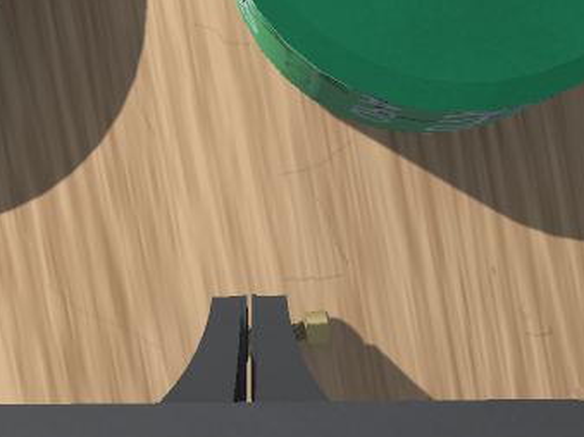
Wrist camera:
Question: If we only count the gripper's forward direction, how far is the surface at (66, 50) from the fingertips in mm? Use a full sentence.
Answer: Along the tool axis, the surface at (66, 50) sits beyond the tool tip by 38 millimetres.

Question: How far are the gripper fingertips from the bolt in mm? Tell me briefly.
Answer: Straight-line range from the fingertips to the bolt: 15 millimetres.

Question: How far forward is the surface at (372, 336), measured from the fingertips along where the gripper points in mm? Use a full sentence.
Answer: In the gripper's forward direction, the gap from the tips to the surface at (372, 336) measures 9 millimetres.

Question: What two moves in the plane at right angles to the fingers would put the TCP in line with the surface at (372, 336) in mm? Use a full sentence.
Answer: You point straight at the surface at (372, 336) after moving 27 millimetres right and 12 millimetres down.

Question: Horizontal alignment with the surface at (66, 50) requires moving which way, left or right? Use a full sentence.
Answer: In the photo, the surface at (66, 50) is found to the left of the gripper.

